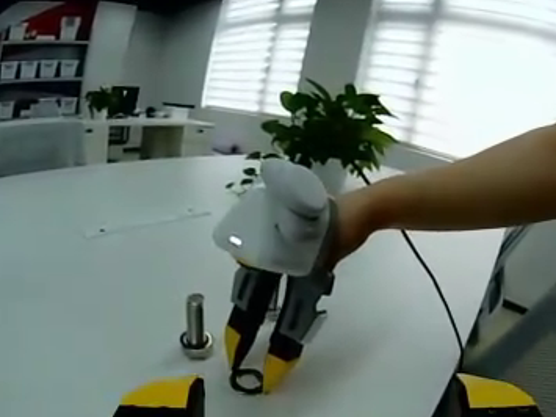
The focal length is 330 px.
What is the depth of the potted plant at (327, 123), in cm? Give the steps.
Actual size ≈ 38.2 cm
Edge pixels: (287, 91), (379, 165)
Size in pixels = √((379 - 287)² + (165 - 91)²) = 118 px
Distance = focal length × actual size / size in pixels = 330 × 38.2 / 118 = 106.8 cm
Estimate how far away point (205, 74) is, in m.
3.949
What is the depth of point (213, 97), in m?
3.918
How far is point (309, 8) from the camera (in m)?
2.864
